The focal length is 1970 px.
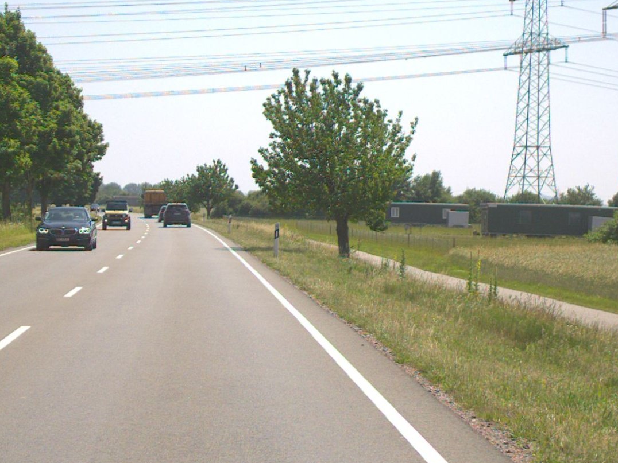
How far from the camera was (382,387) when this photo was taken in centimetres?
1665

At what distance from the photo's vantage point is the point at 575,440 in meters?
13.0

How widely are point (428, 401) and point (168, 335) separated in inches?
312

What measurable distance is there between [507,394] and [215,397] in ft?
7.71

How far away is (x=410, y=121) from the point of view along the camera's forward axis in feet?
233

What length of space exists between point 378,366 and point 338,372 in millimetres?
883

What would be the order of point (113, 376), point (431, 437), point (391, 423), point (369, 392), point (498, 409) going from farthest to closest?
point (113, 376) → point (369, 392) → point (498, 409) → point (391, 423) → point (431, 437)

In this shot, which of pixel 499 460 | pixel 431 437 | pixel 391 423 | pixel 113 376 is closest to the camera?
pixel 499 460

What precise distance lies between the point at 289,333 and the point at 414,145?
47.8 m

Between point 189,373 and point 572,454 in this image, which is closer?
point 572,454

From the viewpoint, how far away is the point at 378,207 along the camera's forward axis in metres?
69.4

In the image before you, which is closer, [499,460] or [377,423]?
[499,460]

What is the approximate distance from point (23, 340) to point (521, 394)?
23.9ft

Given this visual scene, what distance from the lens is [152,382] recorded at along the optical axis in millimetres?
16808

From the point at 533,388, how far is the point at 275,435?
13.8ft

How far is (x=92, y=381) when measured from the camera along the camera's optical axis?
55.7ft

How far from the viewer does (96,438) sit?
12.8m

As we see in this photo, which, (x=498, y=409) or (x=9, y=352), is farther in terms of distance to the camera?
(x=9, y=352)

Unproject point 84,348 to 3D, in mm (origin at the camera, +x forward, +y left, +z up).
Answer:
(20842, 2387, -1238)

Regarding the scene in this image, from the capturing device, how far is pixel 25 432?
13057 mm

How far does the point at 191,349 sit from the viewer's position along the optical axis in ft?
68.2

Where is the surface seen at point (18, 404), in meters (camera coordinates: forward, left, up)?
(14.92, 2.21, -1.31)

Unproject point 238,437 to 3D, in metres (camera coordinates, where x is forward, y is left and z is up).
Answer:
(12.95, 0.46, -1.35)
